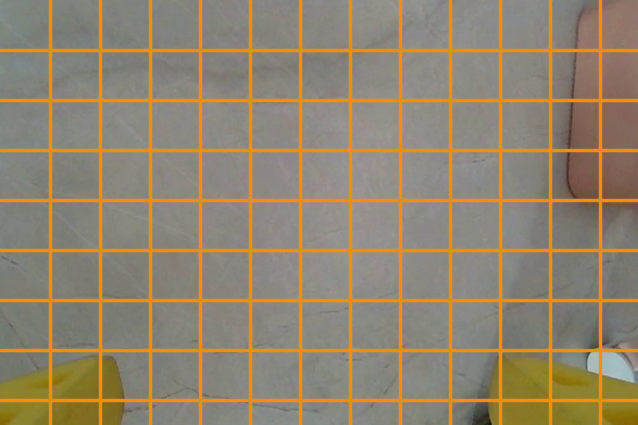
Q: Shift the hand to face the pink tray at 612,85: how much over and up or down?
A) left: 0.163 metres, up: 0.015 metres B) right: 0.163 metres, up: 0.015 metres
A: B
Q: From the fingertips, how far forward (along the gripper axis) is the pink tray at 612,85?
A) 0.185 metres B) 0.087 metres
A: A
